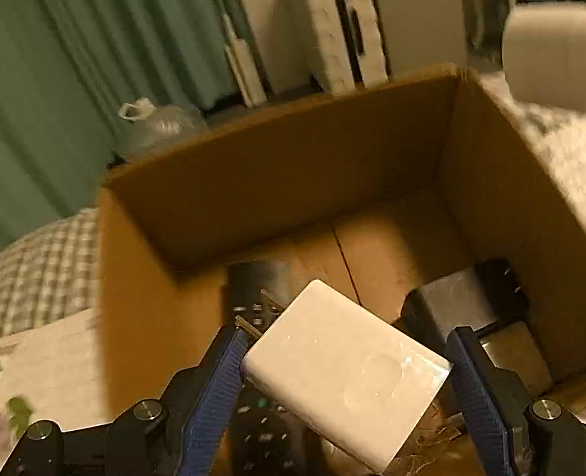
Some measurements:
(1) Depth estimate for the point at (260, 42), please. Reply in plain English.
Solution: 177.6 cm or so.
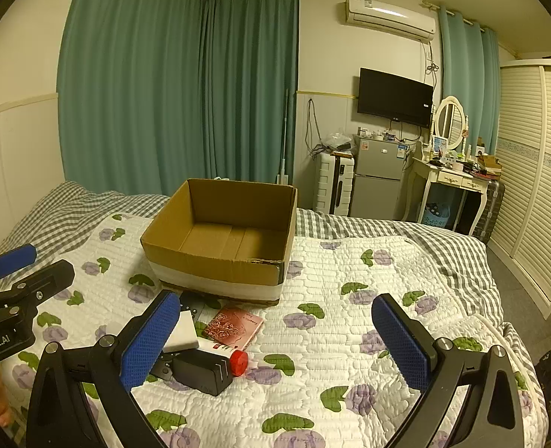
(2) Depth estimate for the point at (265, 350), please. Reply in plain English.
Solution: 27.7 cm or so.
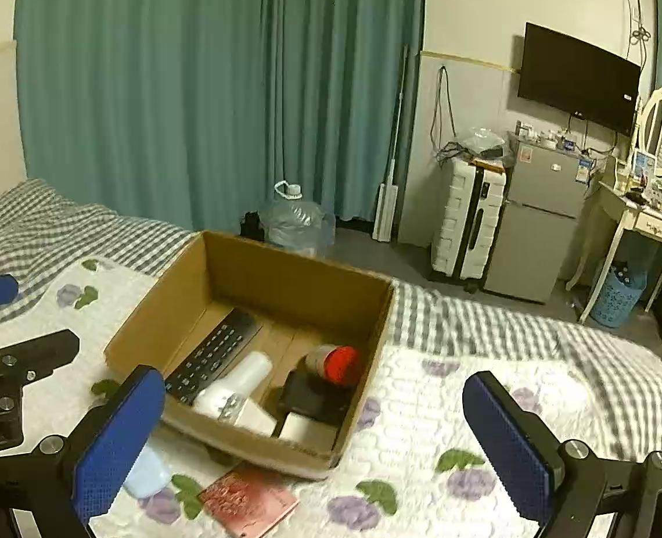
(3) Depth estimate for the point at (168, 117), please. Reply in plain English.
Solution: 129.8 cm or so.
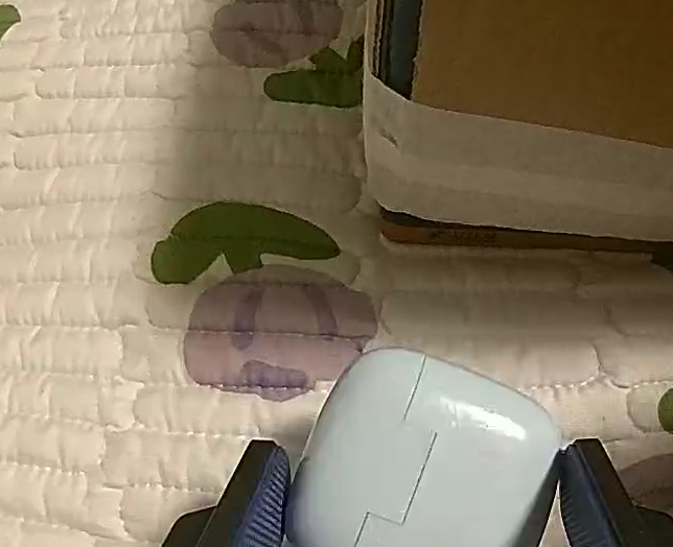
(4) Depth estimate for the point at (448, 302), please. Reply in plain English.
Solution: 17.2 cm or so.
